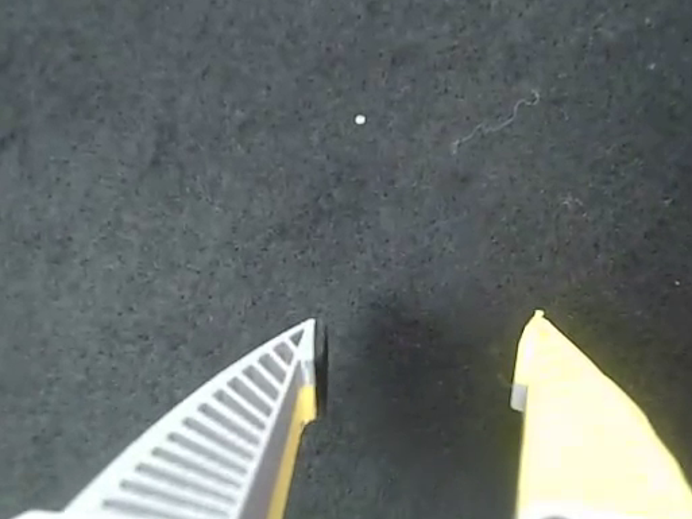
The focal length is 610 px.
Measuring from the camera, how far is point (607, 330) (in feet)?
0.442

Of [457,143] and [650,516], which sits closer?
[650,516]

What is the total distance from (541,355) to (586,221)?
0.122ft

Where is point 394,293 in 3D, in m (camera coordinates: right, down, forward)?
(0.011, 0.008, 0.138)

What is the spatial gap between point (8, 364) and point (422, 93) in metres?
0.115

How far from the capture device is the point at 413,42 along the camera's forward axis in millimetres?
133

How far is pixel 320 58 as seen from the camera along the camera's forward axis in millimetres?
135

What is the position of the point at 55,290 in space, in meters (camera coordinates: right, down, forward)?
(-0.067, 0.007, 0.145)

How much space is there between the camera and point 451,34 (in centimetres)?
13.3

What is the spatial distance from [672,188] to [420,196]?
0.055 meters

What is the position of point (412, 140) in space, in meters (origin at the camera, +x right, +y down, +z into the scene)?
(0.015, -0.026, 0.135)

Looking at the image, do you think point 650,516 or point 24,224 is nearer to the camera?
point 650,516

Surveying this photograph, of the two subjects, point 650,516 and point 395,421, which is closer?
point 650,516

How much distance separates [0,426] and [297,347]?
7.8 cm

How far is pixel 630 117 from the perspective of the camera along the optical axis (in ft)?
0.430

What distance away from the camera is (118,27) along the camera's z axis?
0.139 m

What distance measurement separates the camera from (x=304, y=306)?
14.0 centimetres

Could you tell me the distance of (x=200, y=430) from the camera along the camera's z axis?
0.319 ft

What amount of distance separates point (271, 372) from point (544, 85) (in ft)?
0.276

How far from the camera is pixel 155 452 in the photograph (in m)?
0.093

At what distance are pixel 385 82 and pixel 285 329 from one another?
60 mm
